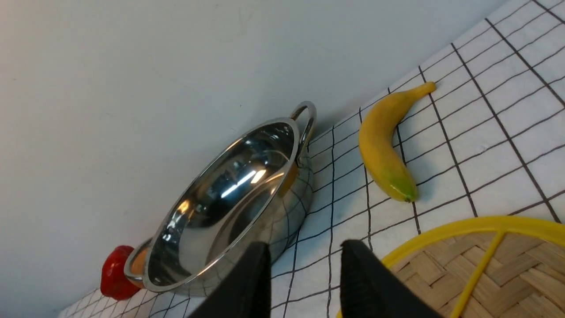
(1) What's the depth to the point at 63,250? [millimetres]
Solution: 815 millimetres
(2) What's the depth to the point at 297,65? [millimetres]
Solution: 571 millimetres
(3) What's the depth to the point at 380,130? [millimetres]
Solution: 459 millimetres
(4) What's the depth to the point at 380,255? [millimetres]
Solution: 362 millimetres
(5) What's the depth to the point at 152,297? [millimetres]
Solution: 641 millimetres
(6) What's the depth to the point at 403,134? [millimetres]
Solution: 471 millimetres
